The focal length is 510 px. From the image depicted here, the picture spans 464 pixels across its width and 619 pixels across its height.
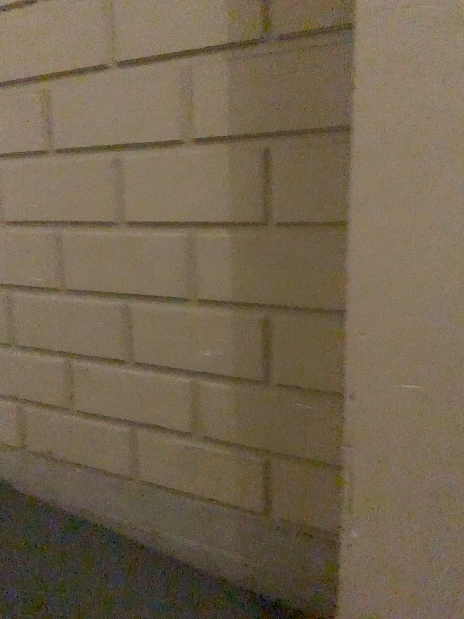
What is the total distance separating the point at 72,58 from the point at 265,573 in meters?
2.11

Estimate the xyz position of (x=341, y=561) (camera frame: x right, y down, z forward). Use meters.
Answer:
(0.32, 0.75, 1.49)

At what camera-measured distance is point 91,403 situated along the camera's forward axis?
2264 mm

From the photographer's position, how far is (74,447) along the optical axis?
2.37 meters

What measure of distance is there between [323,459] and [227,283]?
0.70 meters

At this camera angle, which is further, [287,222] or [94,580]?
[94,580]

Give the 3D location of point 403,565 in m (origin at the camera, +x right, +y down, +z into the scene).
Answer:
(0.46, 0.70, 1.37)

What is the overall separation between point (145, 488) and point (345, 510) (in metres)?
1.07

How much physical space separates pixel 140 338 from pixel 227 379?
410 mm

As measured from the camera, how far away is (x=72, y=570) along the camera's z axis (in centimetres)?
201

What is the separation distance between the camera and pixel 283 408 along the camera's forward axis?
1828mm

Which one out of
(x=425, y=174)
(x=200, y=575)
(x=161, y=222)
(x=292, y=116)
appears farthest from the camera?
(x=200, y=575)

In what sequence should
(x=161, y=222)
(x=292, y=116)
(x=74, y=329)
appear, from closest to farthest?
(x=292, y=116) → (x=161, y=222) → (x=74, y=329)

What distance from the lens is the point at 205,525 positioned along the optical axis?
209 centimetres

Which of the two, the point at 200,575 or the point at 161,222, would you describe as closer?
the point at 161,222

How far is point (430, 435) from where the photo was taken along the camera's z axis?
4.18ft

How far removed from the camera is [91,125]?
6.52 feet

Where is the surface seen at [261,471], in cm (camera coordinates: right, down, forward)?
(11, 63, 192)

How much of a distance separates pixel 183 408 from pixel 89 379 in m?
0.49

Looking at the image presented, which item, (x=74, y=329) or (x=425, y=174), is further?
(x=74, y=329)

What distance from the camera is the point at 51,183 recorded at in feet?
7.03

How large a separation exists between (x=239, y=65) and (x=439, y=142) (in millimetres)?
803

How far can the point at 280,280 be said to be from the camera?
1.74 meters
